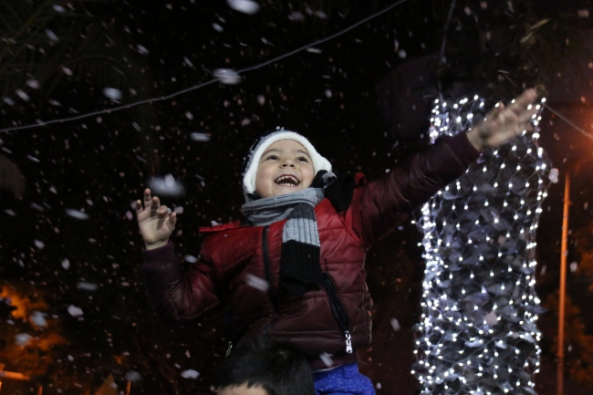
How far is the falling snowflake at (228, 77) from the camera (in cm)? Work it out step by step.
Edge pixels: (213, 75), (240, 76)
True span ≈ 37.2 cm
Span in the image = √((240 − 213)² + (76 − 75)²) = 27 px
Focal length ≈ 630 px
Depth = focal length × true span ÷ span in the image = 630 × 37.2 ÷ 27 = 868.0 cm
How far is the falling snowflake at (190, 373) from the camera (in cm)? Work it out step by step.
Edge pixels: (180, 373), (199, 375)
True span ≈ 31.1 cm
Span in the image = √((199 − 180)² + (375 − 373)²) = 19 px
Depth = focal length × true span ÷ span in the image = 630 × 31.1 ÷ 19 = 1031.2 cm
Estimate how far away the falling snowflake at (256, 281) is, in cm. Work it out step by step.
Edge pixels: (245, 277), (268, 287)
True span ≈ 11.2 cm
Span in the image = √((268 − 245)² + (287 − 277)²) = 25 px
Depth = focal length × true span ÷ span in the image = 630 × 11.2 ÷ 25 = 282.2 cm
